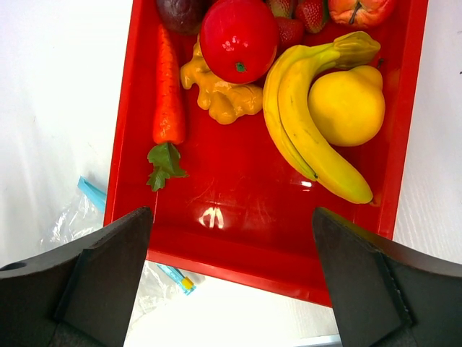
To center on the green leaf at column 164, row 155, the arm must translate left.
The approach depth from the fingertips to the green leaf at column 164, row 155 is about 16.4 cm.
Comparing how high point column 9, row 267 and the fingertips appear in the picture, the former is lower.
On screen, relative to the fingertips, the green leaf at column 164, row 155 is higher.
